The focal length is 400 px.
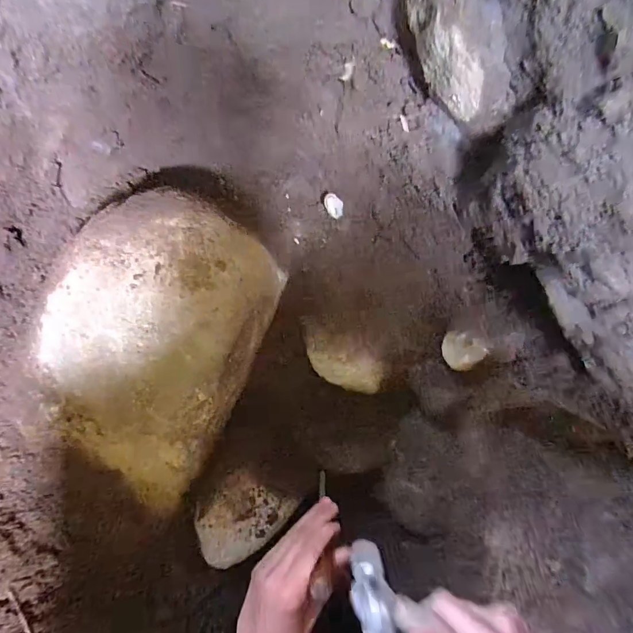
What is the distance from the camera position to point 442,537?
0.50 metres

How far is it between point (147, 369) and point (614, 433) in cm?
48.2

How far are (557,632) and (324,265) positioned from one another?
50.5cm

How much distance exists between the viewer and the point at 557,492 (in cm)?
47.1

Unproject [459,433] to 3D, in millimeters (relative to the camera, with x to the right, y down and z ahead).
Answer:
(183, 150, 509)

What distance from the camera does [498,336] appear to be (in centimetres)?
44.7

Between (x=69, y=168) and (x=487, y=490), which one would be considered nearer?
(x=69, y=168)

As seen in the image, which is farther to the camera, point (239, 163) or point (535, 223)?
point (239, 163)

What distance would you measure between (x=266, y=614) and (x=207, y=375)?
0.22 metres

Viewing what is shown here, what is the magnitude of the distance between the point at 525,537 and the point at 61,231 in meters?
0.65

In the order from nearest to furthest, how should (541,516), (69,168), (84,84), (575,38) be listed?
(575,38) → (84,84) → (69,168) → (541,516)

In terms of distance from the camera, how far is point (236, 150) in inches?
18.77

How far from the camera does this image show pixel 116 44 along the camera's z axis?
14.12 inches

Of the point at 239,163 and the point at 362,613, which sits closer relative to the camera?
the point at 362,613

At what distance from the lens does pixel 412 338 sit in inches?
18.76

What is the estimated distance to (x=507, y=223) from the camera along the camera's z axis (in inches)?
14.47

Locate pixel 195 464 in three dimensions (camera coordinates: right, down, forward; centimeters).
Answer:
(-13.2, 16.1, 43.4)

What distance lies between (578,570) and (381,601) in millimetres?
310

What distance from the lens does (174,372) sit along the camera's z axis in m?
0.38

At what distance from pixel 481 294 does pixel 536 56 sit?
236 mm

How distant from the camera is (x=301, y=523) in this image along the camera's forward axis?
16.21 inches

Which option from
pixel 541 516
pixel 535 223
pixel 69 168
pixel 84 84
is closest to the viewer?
pixel 535 223

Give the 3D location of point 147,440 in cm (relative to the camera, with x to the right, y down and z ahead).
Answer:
(-17.2, 12.6, 40.5)
